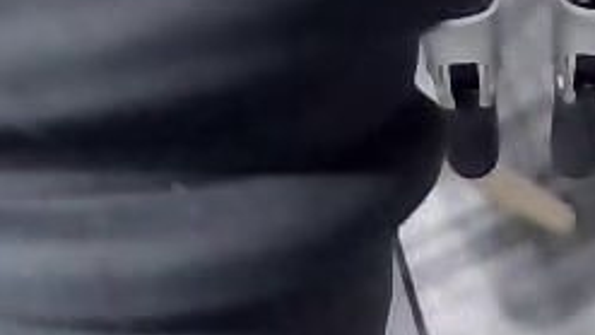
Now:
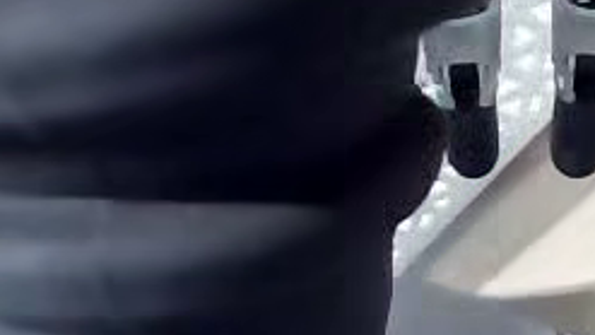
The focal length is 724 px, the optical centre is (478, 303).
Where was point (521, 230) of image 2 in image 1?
out of view
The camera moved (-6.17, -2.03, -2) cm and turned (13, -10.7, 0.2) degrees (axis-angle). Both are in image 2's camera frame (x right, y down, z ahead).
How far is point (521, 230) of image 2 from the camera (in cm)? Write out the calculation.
Same point in image 1: out of view, so can't triangulate
Depth: about 25.2 cm
